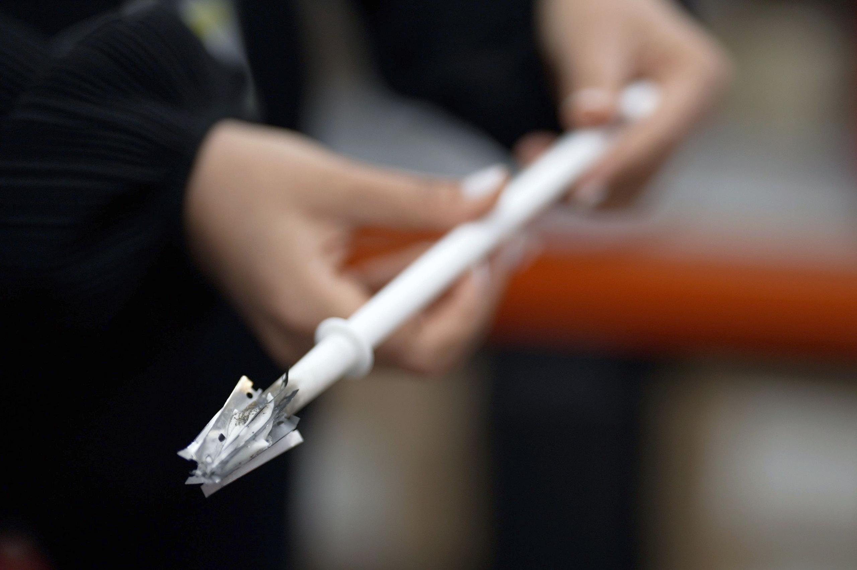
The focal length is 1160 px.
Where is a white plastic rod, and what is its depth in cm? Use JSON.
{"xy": [456, 255], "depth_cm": 41.0}
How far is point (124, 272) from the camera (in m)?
0.373
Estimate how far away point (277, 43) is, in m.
0.517
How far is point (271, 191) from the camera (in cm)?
39.8
